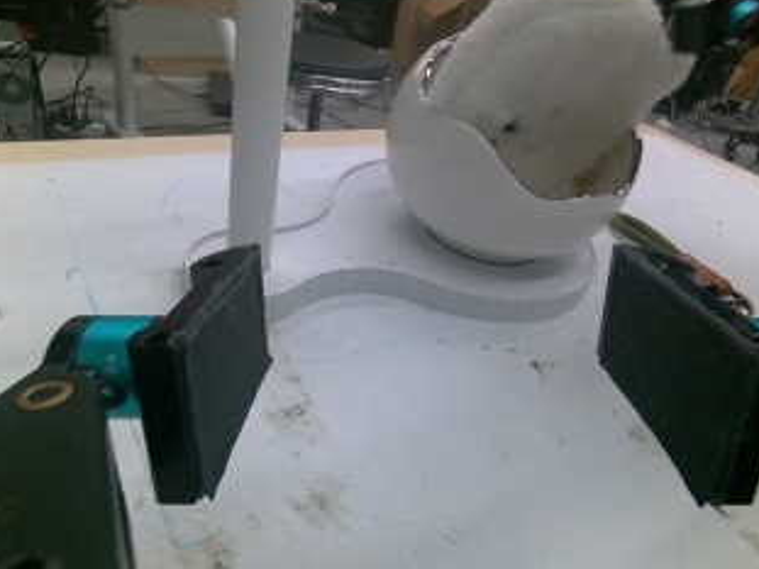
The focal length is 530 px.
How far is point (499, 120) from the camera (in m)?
0.26
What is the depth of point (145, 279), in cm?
24.8
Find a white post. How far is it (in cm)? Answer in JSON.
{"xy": [264, 135], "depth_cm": 21.3}
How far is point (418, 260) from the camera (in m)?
0.29
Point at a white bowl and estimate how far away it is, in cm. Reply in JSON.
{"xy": [503, 225], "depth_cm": 26.0}
